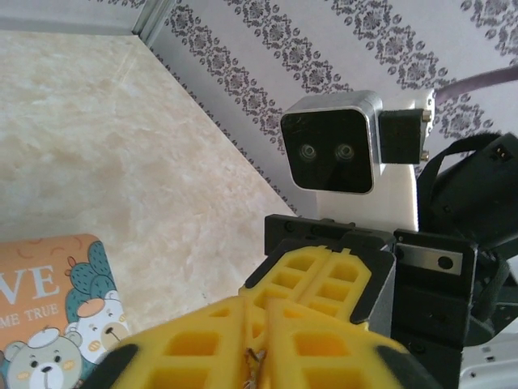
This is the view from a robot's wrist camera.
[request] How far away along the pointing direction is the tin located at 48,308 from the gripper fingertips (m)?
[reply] That'd be 0.11 meters.
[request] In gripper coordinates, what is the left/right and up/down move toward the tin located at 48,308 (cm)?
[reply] It's 16 centimeters left and 11 centimeters down.
